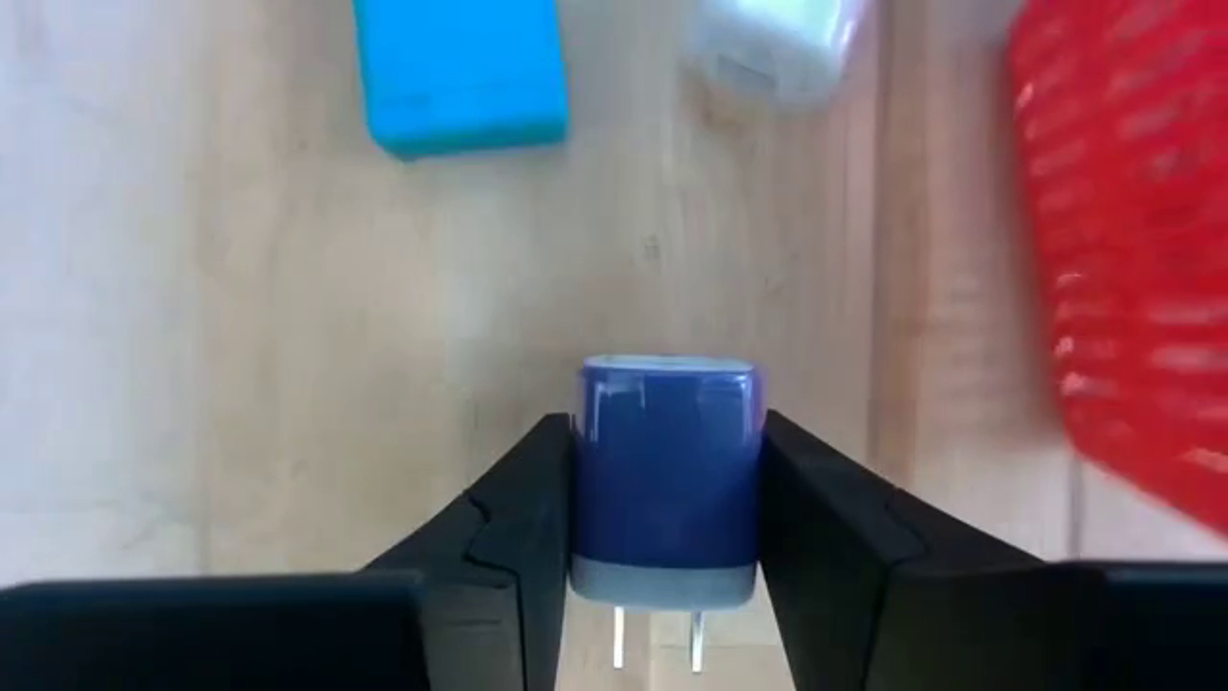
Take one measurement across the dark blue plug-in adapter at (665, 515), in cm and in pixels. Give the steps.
Real size ≈ 3.8 cm
Edges: (661, 609), (673, 358)
Size in the image = √((673 - 661)² + (609 - 358)²) = 251 px
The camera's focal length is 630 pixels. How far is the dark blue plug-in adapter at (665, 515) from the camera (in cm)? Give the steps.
Depth = focal length × real size / size in the image = 630 × 3.8 / 251 = 9.5 cm
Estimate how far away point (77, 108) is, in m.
0.123
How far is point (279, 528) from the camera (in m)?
0.126
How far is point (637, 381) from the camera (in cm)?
9.2
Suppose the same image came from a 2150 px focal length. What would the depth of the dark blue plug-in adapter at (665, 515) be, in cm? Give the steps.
Depth = focal length × real size / size in the image = 2150 × 3.8 / 251 = 32.5 cm
